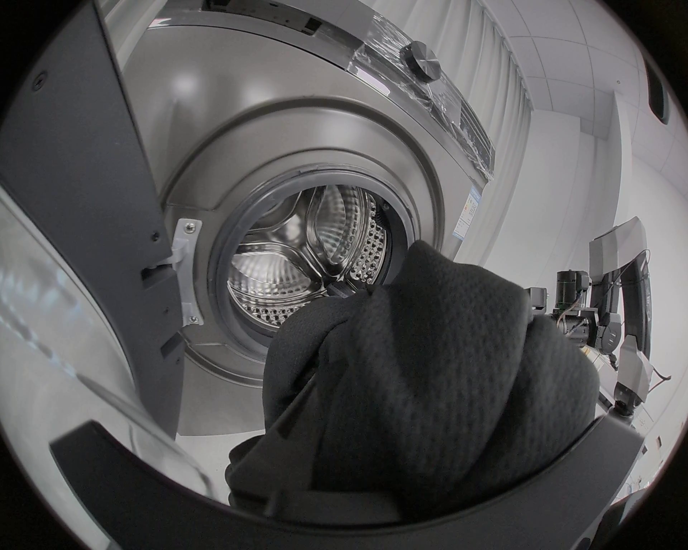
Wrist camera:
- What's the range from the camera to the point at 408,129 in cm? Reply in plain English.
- The point at 408,129 lies at roughly 19.9 centimetres from the camera.
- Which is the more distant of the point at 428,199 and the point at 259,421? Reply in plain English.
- Between the point at 428,199 and the point at 259,421, the more distant from the lens is the point at 259,421.
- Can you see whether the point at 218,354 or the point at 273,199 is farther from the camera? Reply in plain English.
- Of the point at 218,354 and the point at 273,199, the more remote from the camera is the point at 218,354.
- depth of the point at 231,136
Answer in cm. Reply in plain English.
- The range from the camera to the point at 231,136 is 13.2 centimetres.
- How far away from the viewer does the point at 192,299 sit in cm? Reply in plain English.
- In camera coordinates, the point at 192,299 has a depth of 18.2 centimetres.
